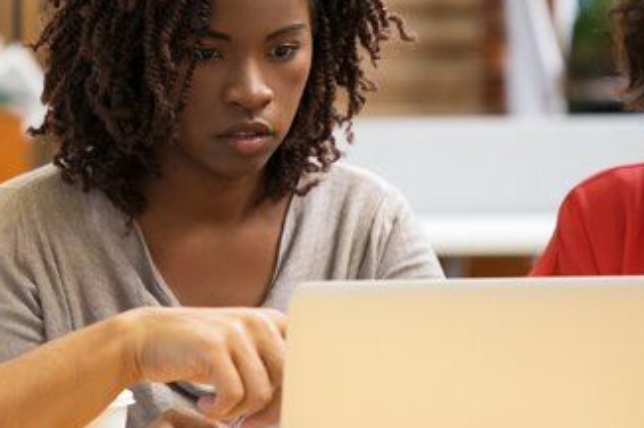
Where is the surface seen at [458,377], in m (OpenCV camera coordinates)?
(0.11, 0.13, 1.48)

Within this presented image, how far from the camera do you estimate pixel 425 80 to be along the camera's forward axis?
9.65 m

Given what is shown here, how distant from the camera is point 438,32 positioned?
9.70 meters

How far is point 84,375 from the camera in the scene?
143 centimetres

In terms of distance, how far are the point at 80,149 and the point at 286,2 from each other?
307mm

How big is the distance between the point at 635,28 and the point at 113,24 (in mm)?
794

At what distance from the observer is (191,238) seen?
2.08 meters

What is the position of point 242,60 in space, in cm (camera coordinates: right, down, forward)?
(-9, -17, 196)

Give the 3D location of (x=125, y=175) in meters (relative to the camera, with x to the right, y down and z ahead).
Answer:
(-0.23, -0.04, 2.09)

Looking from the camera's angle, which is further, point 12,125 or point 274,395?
point 12,125

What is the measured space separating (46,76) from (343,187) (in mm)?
383

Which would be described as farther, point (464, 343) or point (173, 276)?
point (173, 276)

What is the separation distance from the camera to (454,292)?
147cm

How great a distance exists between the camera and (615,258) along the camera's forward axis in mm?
2315

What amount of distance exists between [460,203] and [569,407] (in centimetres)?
427

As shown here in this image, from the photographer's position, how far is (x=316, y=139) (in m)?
2.15

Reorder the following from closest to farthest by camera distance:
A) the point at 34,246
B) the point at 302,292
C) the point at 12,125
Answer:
the point at 302,292 → the point at 34,246 → the point at 12,125

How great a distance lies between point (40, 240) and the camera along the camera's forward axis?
6.64 ft

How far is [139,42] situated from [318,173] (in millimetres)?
279

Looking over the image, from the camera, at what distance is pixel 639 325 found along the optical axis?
1.52m

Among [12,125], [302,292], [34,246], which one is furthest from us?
[12,125]

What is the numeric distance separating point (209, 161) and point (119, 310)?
7.9 inches

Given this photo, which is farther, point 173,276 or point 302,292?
point 173,276
